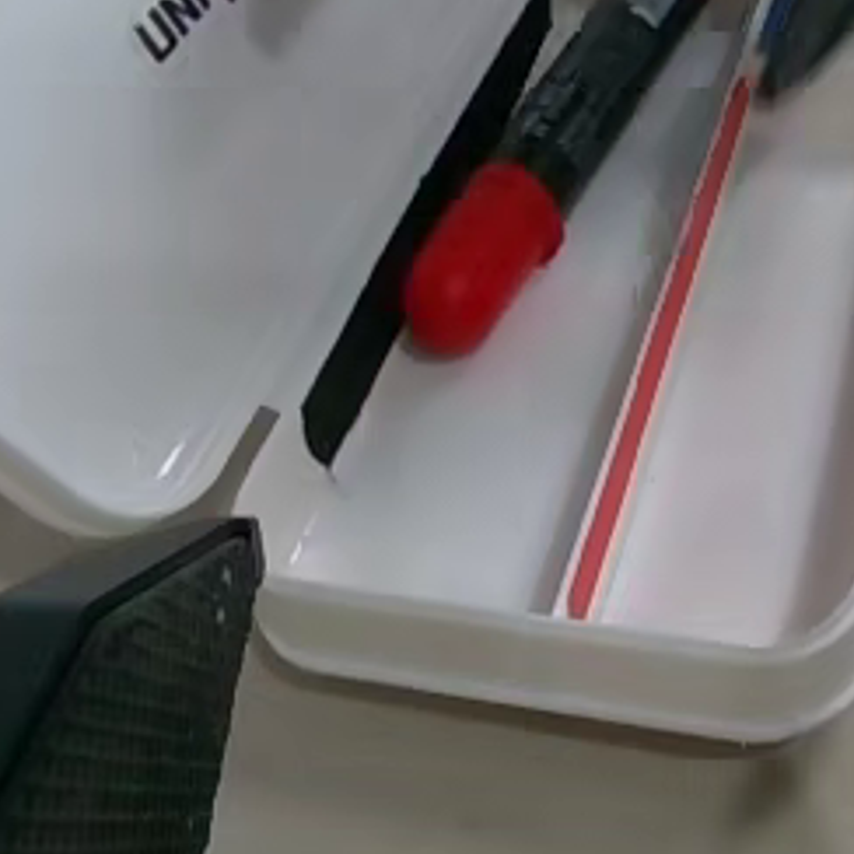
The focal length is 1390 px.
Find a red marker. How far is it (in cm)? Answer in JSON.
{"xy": [502, 232], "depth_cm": 23.0}
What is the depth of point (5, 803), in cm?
6.3
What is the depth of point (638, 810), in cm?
17.4
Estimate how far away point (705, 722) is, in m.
0.171
